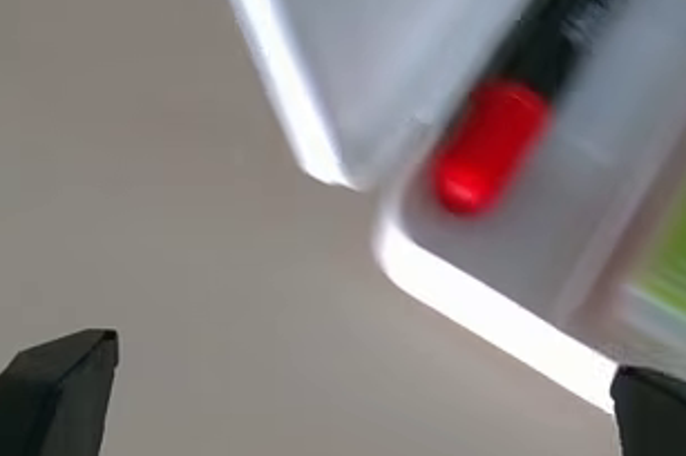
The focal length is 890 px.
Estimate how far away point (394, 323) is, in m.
0.205
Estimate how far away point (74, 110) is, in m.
0.225
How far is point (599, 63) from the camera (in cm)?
22.8
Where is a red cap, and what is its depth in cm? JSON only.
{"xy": [508, 117], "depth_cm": 20.7}
